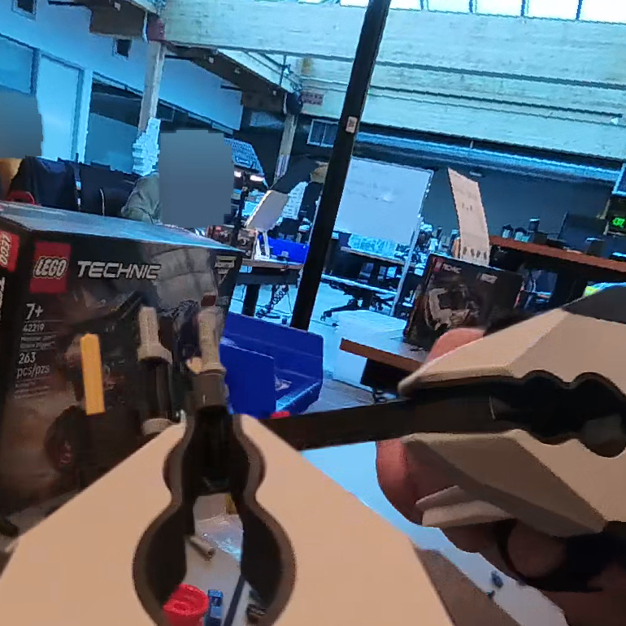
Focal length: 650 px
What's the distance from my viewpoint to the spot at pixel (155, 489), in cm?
Around 10.2 cm.
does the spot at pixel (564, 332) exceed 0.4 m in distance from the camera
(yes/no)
No.
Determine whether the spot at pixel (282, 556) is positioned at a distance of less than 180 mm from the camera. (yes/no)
Yes.
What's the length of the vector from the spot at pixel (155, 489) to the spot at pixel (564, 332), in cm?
Around 13.4 cm.
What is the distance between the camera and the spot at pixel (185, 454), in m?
Around 0.114 m.
